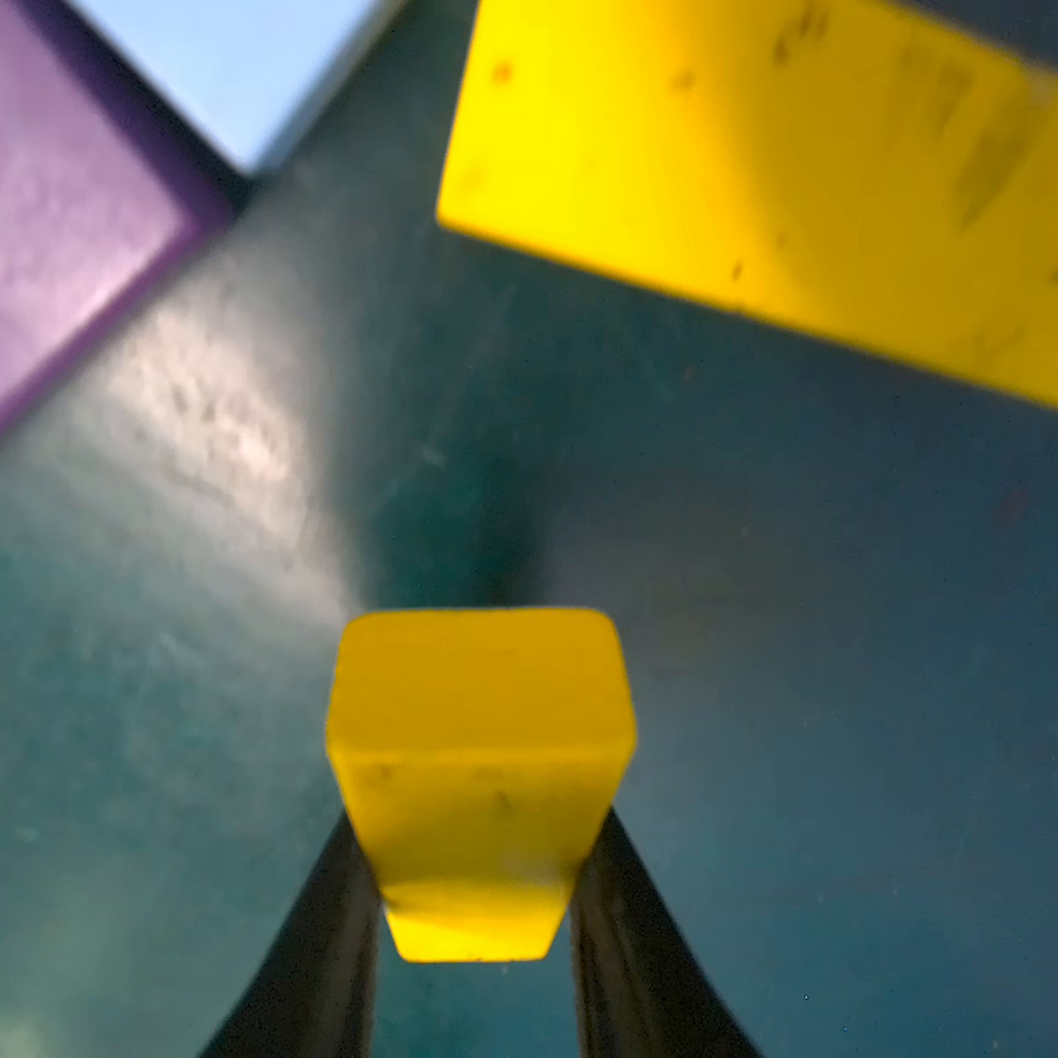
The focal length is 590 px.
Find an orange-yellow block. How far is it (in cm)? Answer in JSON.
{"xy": [483, 707], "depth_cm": 6.7}
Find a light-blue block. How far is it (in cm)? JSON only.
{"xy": [248, 63], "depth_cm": 5.8}
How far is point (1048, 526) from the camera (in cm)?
10.7
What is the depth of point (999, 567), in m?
0.111
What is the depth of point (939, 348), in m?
0.079
